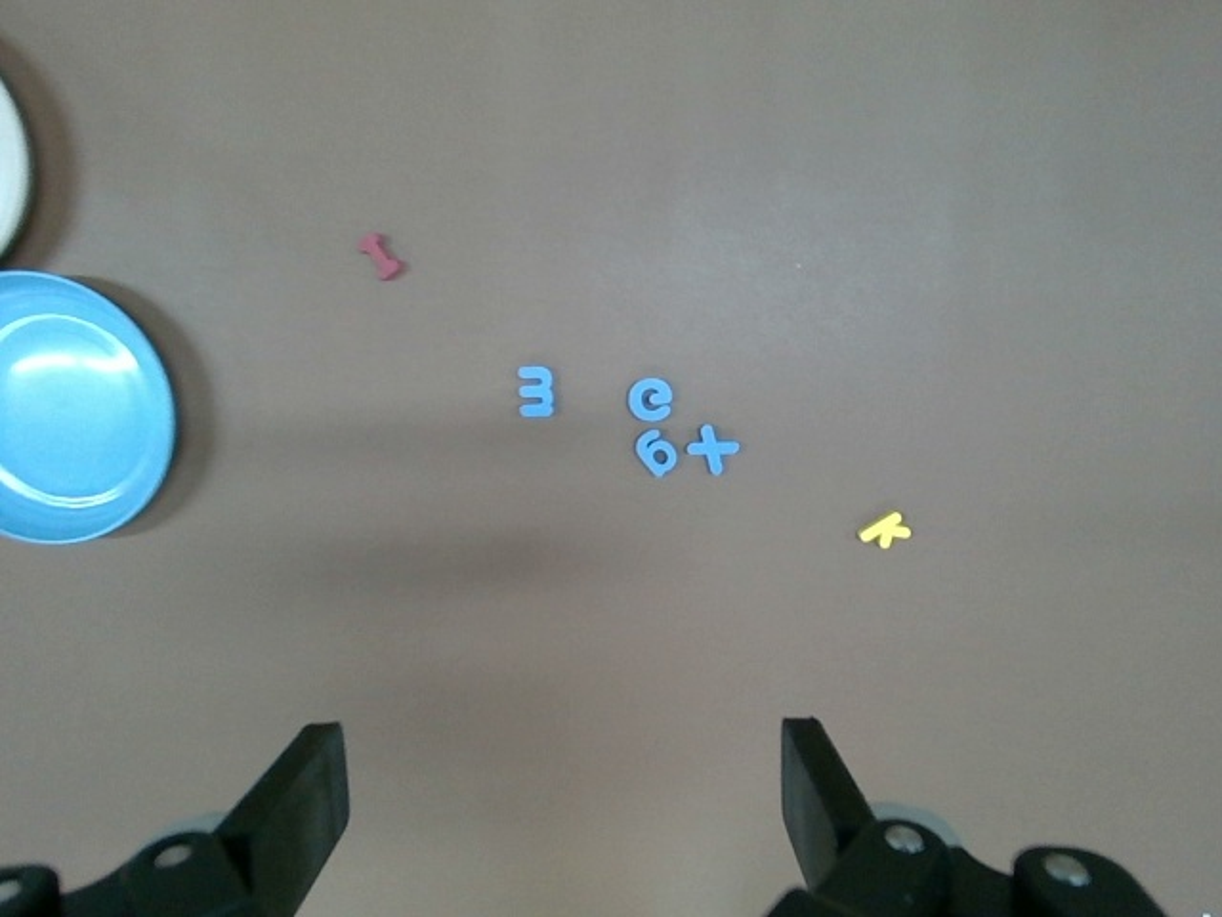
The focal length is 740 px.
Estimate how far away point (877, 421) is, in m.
0.561
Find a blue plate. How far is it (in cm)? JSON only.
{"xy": [86, 400], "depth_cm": 54.3}
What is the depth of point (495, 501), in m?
0.573
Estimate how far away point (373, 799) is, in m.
0.618
